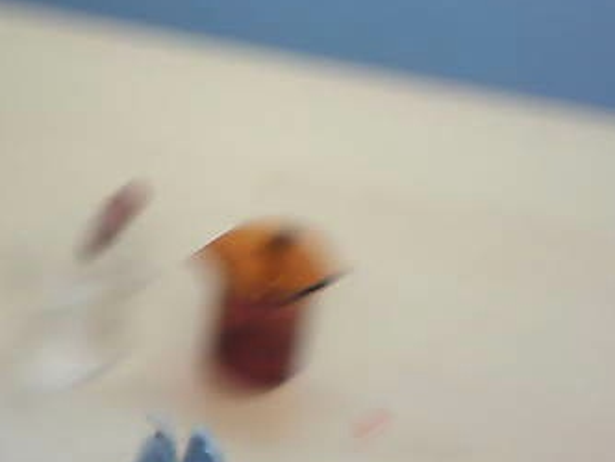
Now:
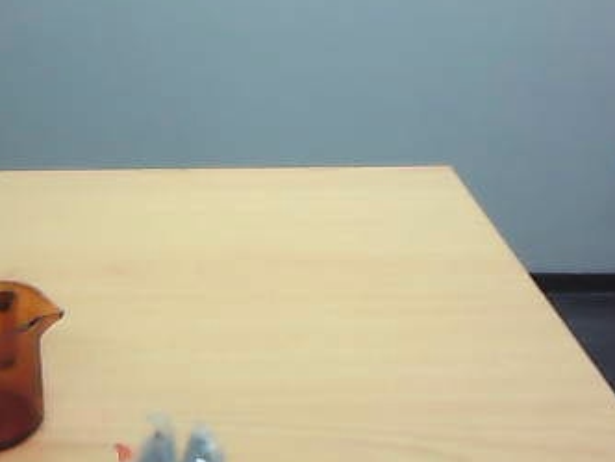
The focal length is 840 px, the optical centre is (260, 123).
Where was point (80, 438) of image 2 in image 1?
[332, 396]
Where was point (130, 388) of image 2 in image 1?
[380, 353]
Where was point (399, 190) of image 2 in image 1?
out of view
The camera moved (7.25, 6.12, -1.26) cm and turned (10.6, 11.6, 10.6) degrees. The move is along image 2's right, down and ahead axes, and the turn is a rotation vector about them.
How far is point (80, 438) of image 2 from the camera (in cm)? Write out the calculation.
In image 1: (332, 396)
Lens distortion: small
With the camera's turn undone = (332, 396) rotated by (-10.6, -11.6, -10.6) degrees = (229, 576)
Disparity in x = 229 - 80 = 149 px
Pixels from centre = 229 - 260 = -31 px
Depth = (focal length * move right - pixels from centre * move ahead) / disparity = (840 * 7.25 - (-31) * (-1.26)) / 149 = (6090 - 39.06) / 149 = 6050.94 / 149 = 40.6 cm
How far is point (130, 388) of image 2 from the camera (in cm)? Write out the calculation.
In image 1: (380, 353)
Lens distortion: small
With the camera's turn undone = (380, 353) rotated by (-10.6, -11.6, -10.6) degrees = (269, 514)
Disparity in x = 269 - 130 = 139 px
Pixels from centre = 269 - 260 = 9 px
Depth = (focal length * move right - pixels from centre * move ahead) / disparity = (840 * 7.25 - 9 * (-1.26)) / 139 = (6090 - (-11.34)) / 139 = 6101.34 / 139 = 43.9 cm
